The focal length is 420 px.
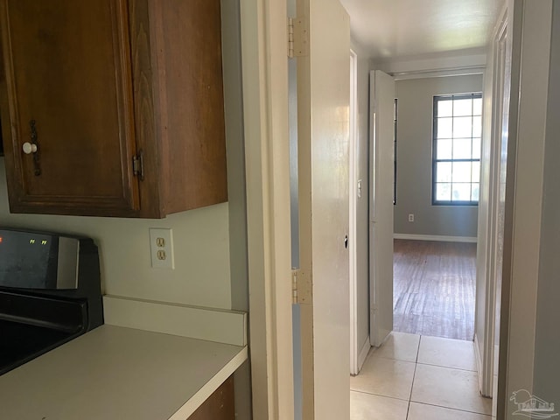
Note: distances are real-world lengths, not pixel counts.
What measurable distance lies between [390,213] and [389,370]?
3.86ft

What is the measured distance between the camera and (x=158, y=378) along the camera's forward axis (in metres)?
0.98

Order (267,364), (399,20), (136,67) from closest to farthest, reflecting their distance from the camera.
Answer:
(136,67)
(267,364)
(399,20)

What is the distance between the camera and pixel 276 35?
44.9 inches

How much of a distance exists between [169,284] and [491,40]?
2.34 meters

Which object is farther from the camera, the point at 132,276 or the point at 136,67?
the point at 132,276

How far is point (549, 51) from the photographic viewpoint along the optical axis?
1304 mm

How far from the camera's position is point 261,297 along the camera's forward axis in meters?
1.13

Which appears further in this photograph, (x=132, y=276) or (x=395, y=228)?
(x=395, y=228)

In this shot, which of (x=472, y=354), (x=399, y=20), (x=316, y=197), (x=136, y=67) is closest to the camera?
(x=136, y=67)

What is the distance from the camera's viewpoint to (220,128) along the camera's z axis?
3.67ft

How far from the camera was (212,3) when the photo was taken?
41.8 inches

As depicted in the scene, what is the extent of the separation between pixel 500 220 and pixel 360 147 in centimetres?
128

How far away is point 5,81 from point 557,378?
184 centimetres

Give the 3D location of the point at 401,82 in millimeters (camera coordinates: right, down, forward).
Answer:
(1868, -1962, 6504)

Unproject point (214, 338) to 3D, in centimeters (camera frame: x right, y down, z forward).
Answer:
(-18, 36, 117)

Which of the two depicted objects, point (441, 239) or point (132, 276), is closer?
point (132, 276)

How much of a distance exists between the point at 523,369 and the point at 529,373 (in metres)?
0.02

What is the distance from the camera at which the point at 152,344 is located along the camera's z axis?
1.16m

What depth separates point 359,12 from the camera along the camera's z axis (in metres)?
2.17

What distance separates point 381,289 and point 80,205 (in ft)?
8.45

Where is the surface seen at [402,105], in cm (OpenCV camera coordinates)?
(190, -163, 656)

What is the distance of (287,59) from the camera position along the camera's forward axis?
1.24m
